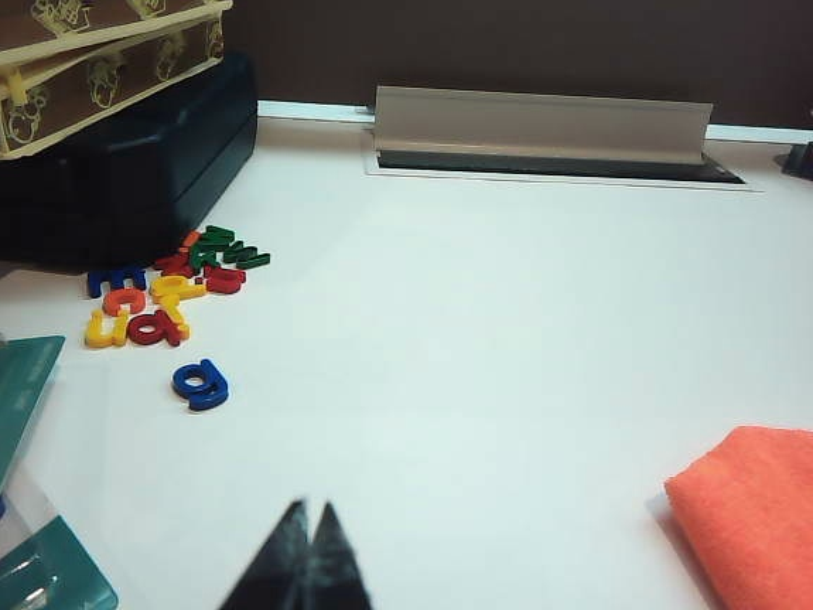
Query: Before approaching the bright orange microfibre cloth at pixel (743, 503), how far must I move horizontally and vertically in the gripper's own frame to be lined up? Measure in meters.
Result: right 0.163 m; down 0.136 m
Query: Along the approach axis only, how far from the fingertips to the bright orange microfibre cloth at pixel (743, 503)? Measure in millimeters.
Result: 126 mm
